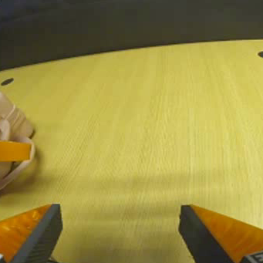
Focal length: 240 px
### please estimate depth for the wooden table at pixel (204, 145)
Use centimetres. Digits only.
37.5

### Is it the case that the point at (55, 155) lies farther from the camera than the point at (100, 193)?
Yes

### Camera-to-point at (38, 146) range? Use centimetres. Digits only.
46.9

### Of the point at (235, 201) and the point at (112, 132), which one is farther from the camera?
point at (112, 132)

### Please compare the point at (6, 105) and the point at (121, 105) and say which is nearer to the camera.
point at (6, 105)

### Roughly how far is the point at (55, 155) from the wooden table at pixel (204, 145) in the actual scene? Use centimetres. Digits only.
27.8

### How far is it from the point at (121, 105) over to the point at (6, 105)? Use centimetres. Digits only.
24.5

